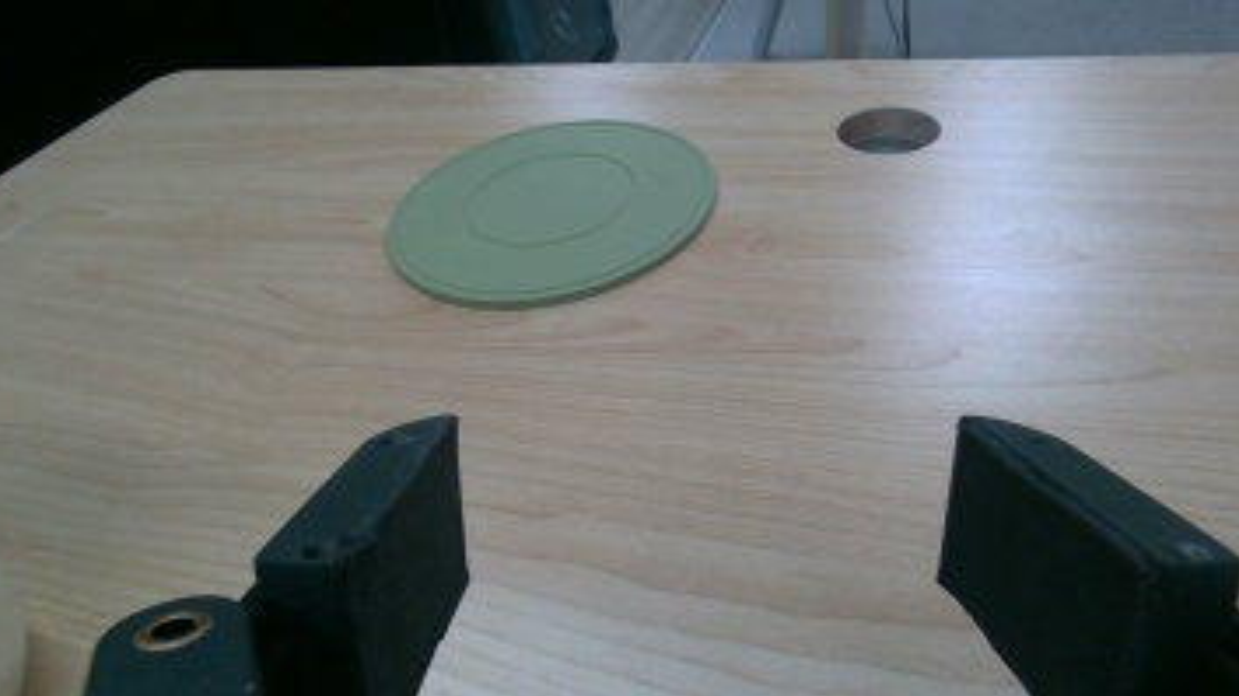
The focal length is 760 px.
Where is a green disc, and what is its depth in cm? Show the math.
Location: (575, 201)
Edges: (390, 255), (713, 174)
Span in pixels = sqrt((713 - 390)**2 + (255 - 174)**2) = 333 px
Physical span ~ 15.6 cm
Depth = focal length * physical span / span in pixels = 760 * 15.6 / 333 = 35.6 cm
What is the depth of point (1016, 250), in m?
0.299
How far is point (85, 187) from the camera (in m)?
0.462
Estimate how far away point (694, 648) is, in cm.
20.4
